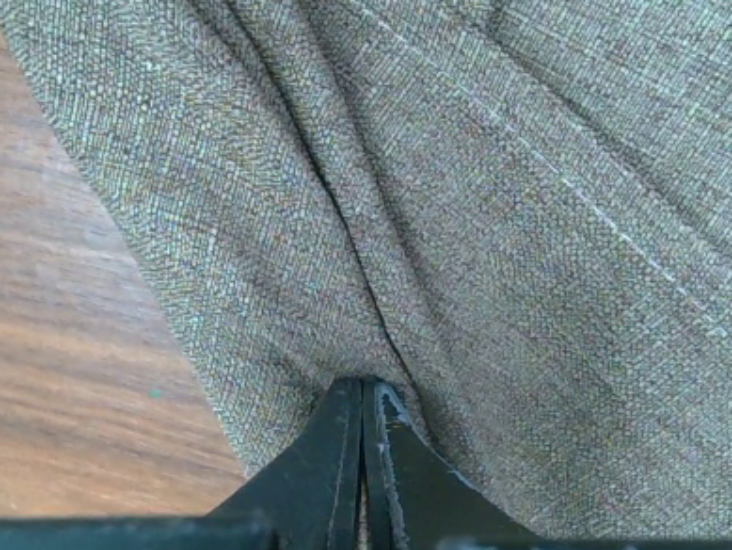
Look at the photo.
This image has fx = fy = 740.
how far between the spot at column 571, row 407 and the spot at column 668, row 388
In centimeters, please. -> About 1.8 cm.
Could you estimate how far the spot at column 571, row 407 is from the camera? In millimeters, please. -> About 140 mm.
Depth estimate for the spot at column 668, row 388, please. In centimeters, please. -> About 13.3 cm.
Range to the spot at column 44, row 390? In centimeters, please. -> About 17.4 cm.
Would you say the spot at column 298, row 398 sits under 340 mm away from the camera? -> Yep.
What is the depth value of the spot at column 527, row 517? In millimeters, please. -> About 150 mm.
